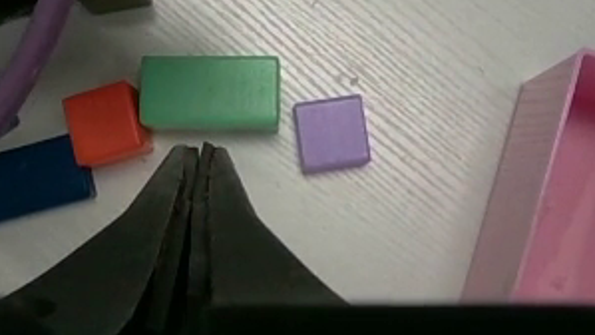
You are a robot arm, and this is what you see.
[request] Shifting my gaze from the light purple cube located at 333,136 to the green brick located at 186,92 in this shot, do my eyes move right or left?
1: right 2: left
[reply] 2
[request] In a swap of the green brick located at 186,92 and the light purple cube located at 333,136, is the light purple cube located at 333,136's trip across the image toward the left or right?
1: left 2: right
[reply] 1
